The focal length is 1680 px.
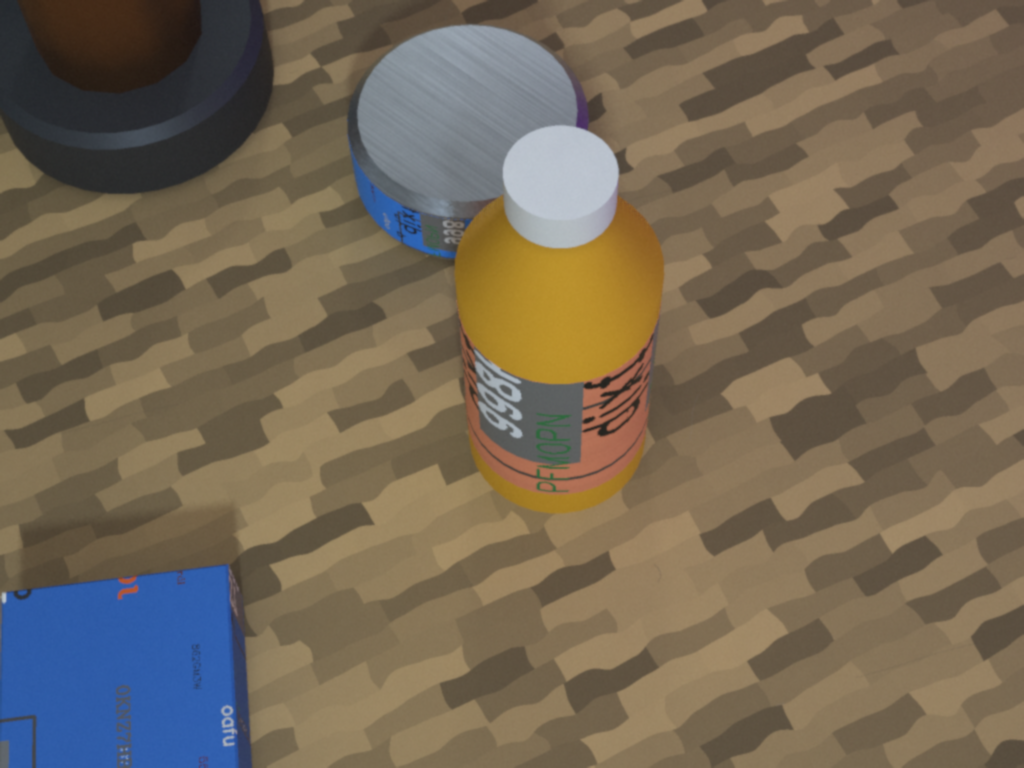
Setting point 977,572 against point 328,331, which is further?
point 328,331

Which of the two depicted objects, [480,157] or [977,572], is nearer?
[977,572]

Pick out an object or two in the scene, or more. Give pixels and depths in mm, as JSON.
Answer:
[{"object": "bottle", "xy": [558, 325], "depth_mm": 456}]

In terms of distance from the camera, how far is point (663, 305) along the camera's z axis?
590 mm

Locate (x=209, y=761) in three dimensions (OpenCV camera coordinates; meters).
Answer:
(-0.087, 0.109, 0.485)

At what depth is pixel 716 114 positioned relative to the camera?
630 mm

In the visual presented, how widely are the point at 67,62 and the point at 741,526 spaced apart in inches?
11.04

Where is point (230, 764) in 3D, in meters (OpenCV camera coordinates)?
(-0.081, 0.110, 0.485)

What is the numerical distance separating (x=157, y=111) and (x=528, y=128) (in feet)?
0.428

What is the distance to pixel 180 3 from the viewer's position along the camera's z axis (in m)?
0.583

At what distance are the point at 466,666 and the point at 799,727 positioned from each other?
0.343 feet

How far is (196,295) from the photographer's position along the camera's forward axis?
59.6 centimetres

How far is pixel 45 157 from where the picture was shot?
1.982 ft

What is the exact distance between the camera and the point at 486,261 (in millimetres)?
460

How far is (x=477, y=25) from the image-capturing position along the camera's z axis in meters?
0.607

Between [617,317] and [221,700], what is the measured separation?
163 millimetres

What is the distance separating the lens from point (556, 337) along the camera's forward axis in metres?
0.458
